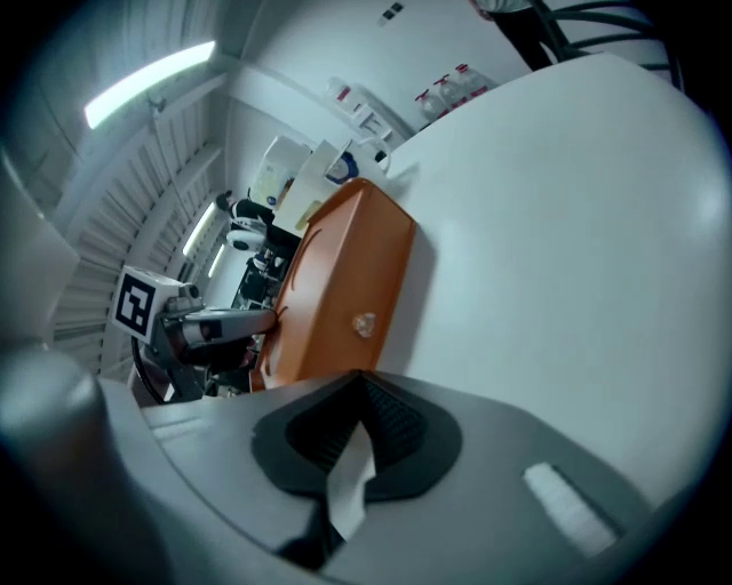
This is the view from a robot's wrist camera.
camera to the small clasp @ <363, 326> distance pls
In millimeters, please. approximately 145 mm
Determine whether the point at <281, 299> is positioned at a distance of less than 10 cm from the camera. no
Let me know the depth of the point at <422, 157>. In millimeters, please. approximately 222 mm
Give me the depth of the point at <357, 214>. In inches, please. approximately 5.5 in
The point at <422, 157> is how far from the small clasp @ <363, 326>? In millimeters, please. approximately 265 mm
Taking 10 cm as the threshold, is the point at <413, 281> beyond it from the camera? yes
